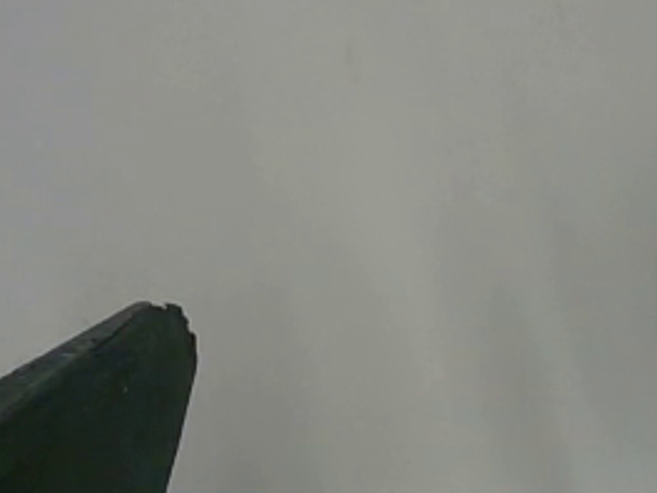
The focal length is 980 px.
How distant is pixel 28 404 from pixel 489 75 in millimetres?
299

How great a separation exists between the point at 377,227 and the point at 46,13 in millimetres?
174

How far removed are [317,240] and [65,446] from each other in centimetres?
25.8

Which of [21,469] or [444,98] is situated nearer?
[21,469]

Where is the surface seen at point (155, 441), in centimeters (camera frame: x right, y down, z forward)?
(-2.3, 2.7, 14.1)

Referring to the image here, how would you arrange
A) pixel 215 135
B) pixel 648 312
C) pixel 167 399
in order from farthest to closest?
pixel 215 135 → pixel 648 312 → pixel 167 399

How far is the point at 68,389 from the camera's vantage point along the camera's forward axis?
0.376ft

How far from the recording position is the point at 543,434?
0.328m

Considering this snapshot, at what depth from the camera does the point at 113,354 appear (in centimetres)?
12.7

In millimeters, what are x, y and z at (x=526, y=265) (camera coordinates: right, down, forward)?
(72, 7, 350)

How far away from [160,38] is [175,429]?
11.44 inches

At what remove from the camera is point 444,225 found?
0.361 m

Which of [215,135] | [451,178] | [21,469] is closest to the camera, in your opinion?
[21,469]

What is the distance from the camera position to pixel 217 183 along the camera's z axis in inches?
15.16

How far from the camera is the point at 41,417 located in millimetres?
107

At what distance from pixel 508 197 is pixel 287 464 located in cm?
12.3

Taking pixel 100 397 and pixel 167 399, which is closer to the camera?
pixel 100 397

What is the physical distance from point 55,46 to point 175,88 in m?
0.057

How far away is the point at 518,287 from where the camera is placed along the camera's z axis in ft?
1.139

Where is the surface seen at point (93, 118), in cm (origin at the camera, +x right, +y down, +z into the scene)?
(-9.1, -5.1, 40.6)

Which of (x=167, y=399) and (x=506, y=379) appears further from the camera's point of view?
(x=506, y=379)

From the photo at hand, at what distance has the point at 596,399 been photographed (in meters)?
0.328

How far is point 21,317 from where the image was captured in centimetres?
38.0
